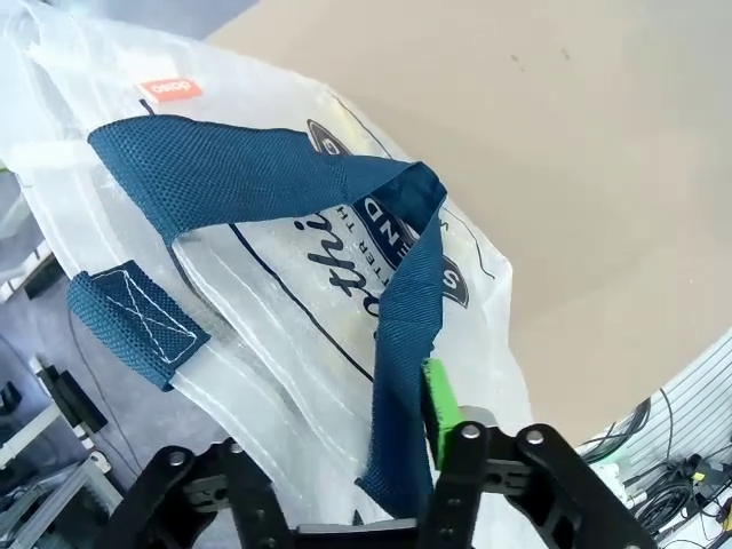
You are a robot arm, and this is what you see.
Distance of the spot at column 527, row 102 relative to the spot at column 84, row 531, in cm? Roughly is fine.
201 centimetres.

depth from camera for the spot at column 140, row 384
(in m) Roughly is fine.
1.37 metres.

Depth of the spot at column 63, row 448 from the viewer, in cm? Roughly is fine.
143 centimetres.

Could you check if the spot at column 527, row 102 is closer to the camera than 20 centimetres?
Nope.

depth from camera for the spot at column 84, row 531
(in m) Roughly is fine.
1.22 metres.

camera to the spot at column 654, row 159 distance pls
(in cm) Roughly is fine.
36 centimetres.

